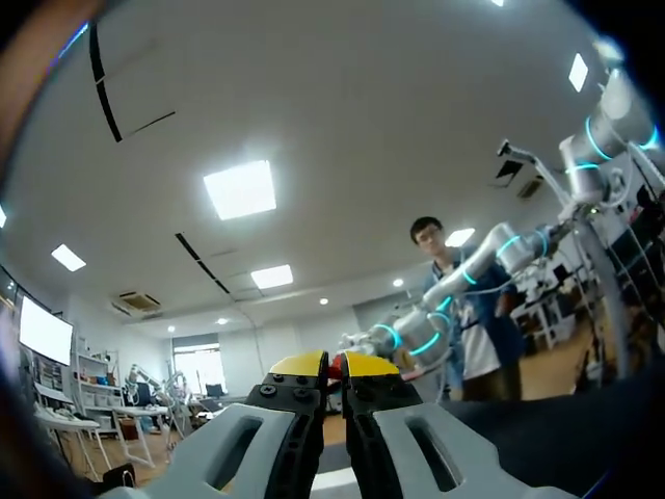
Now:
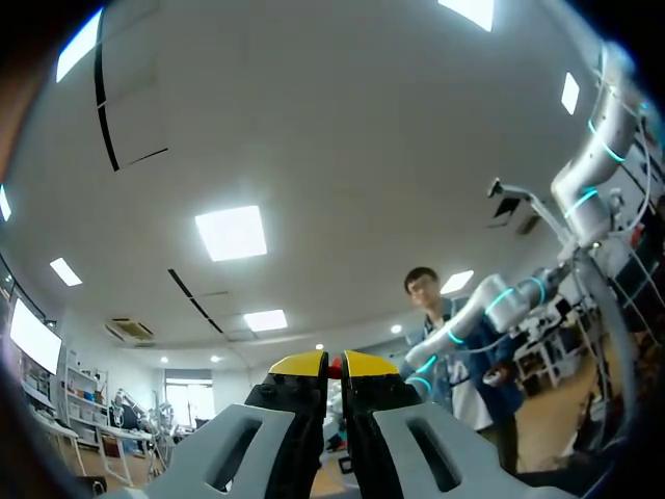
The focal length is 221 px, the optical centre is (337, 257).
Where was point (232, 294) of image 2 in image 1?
[240, 252]
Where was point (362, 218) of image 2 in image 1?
[369, 172]
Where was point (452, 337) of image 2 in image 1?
[466, 277]
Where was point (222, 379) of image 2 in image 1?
[229, 342]
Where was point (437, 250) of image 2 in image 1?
[441, 205]
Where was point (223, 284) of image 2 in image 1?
[231, 242]
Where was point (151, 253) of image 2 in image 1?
[157, 219]
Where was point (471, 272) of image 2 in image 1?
[472, 230]
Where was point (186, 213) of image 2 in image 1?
[193, 174]
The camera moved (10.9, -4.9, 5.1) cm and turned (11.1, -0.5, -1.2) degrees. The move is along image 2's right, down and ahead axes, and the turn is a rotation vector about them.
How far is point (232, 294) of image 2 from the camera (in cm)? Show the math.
Match in image 1: (240, 252)
Lens distortion: too large to triangulate
Depth ≈ 251.5 cm
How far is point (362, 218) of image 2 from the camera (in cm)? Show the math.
Match in image 1: (369, 172)
Lens distortion: small
With the camera's turn undone = (369, 172) rotated by (-11.1, 0.5, 1.2) degrees = (371, 219)
Parallax in x = 371 - 362 = 9 px, too small to triangulate
Depth ≈ 215.1 cm
